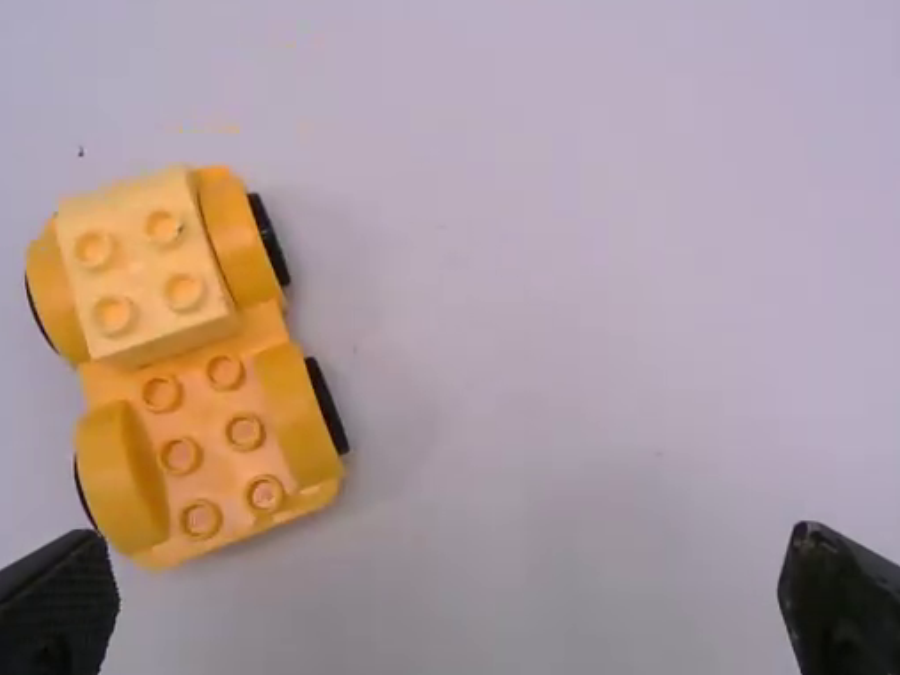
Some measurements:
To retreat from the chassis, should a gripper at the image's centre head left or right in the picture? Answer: Right.
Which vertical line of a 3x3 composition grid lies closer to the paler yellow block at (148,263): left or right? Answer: Left.
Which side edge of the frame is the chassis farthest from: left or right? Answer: Right.
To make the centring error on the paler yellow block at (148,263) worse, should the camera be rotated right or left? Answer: Right.
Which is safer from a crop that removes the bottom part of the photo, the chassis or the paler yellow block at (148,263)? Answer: The paler yellow block.
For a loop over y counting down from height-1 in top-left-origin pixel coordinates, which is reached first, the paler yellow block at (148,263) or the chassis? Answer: The chassis.
